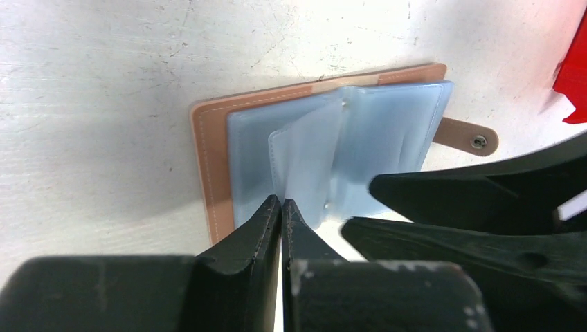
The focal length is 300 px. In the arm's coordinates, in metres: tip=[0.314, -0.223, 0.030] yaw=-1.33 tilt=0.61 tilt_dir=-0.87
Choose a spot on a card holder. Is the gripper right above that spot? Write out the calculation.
Card holder: at (335, 137)
Where the gripper would land: (263, 183)
Gap right in the picture ≈ 0.049 m
Gap up in the picture ≈ 0.013 m
Picture right, in the arm's axes = (cos(yaw), sin(yaw)) = (cos(-1.33), sin(-1.33)) = (0.238, -0.971)
Picture up, in the arm's axes = (-sin(yaw), cos(yaw)) = (0.971, 0.238)
Move = gap right × picture right + gap up × picture up = 0.049 × (0.238, -0.971) + 0.013 × (0.971, 0.238) = (0.024, -0.044) m
Goal = tip + move = (0.314, -0.223) + (0.024, -0.044) = (0.338, -0.267) m
Distance to move = √(0.024² + (-0.044)²) = 0.050 m
Lined up (within 0.02 m)? 0.050 ≥ 0.02, so no
